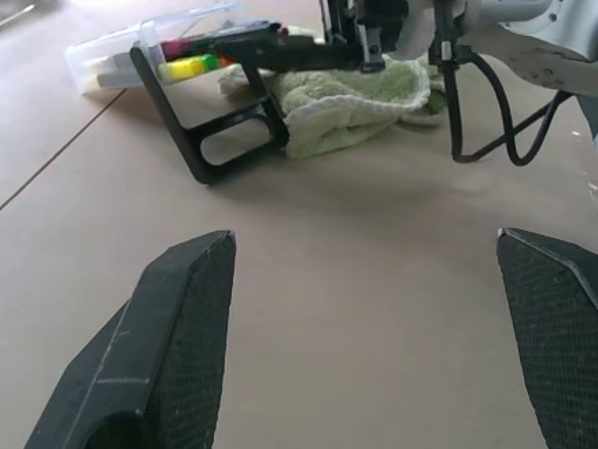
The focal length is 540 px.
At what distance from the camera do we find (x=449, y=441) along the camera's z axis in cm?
22.7

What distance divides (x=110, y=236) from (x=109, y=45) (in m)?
0.149

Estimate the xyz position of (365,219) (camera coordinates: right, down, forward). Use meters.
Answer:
(0.041, -0.003, 0.338)

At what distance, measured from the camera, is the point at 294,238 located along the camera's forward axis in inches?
12.44

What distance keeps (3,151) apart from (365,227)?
0.752 ft

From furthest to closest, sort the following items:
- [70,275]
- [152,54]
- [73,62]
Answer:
[73,62] → [152,54] → [70,275]

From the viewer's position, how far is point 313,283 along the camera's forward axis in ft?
0.952

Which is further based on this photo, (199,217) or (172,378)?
(199,217)

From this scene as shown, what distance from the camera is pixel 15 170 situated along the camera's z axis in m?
0.328

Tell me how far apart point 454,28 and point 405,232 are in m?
0.122

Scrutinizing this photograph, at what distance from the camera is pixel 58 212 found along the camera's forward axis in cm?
30.6

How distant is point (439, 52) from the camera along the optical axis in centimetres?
28.4

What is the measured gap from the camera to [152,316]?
0.228 feet

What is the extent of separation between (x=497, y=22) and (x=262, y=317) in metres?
0.203

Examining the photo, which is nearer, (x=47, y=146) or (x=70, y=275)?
(x=70, y=275)

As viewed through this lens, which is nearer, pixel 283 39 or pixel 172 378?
pixel 172 378

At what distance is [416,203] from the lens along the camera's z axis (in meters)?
0.356

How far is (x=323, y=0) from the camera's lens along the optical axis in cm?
28.8

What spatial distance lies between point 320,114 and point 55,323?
0.205m

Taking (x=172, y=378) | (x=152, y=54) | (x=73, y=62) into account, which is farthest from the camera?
(x=73, y=62)

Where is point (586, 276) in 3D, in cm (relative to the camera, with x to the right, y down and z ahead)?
(3.9, 0.7, 7.2)

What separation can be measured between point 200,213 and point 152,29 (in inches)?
4.61

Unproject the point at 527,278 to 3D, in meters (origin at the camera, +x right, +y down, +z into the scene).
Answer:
(0.038, 0.009, 0.090)
